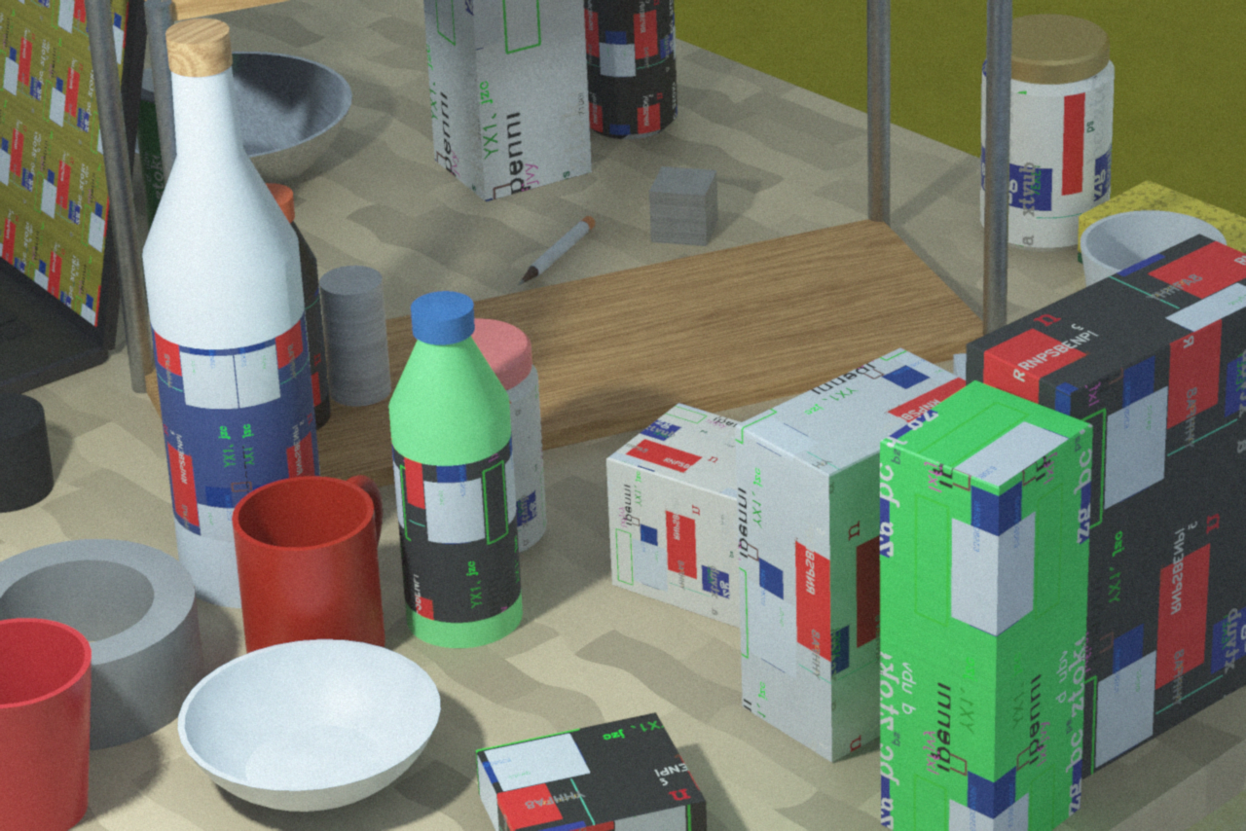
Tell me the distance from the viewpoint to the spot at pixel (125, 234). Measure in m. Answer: ~1.95 metres
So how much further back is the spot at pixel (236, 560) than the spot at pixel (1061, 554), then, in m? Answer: ~0.25 metres
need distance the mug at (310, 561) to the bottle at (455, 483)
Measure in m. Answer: ~0.08 metres
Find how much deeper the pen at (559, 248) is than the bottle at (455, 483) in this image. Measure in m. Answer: ~0.40 metres
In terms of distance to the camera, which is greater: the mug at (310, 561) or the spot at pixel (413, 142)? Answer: the spot at pixel (413, 142)
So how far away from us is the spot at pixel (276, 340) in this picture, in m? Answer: ~1.73 metres
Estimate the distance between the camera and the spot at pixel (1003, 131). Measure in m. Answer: ~1.93 metres
